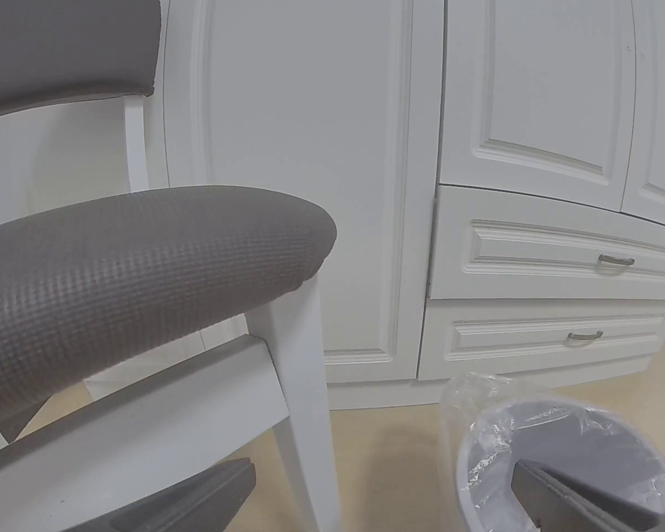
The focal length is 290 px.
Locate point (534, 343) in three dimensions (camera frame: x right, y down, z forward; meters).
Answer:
(0.416, 0.148, 0.483)

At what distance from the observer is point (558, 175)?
0.387 m

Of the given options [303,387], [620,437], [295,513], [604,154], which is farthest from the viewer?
[604,154]

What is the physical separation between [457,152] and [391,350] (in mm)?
349

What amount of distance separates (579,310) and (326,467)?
600 mm

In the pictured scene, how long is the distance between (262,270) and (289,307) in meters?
0.039

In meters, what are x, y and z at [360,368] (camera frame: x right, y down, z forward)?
(0.048, 0.189, 0.506)

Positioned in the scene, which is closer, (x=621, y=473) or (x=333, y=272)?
(x=621, y=473)

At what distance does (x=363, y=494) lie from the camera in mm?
358

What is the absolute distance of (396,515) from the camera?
0.316 metres

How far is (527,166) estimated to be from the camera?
1.273ft

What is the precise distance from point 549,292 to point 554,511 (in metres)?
0.521

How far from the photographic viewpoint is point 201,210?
0.259 feet

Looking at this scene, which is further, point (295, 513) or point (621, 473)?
point (295, 513)

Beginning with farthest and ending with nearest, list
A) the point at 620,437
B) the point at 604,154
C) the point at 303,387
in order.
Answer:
the point at 604,154 → the point at 620,437 → the point at 303,387

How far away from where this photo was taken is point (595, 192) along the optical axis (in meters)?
0.387

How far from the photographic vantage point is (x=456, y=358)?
49.7 cm

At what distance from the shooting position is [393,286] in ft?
1.500

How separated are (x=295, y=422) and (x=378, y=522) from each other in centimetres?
35.9

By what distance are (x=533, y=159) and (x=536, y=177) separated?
3.0 centimetres

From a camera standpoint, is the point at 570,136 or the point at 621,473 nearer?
the point at 621,473

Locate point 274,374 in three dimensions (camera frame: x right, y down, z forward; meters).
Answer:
(-0.026, 0.045, 0.115)

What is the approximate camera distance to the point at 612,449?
0.522ft
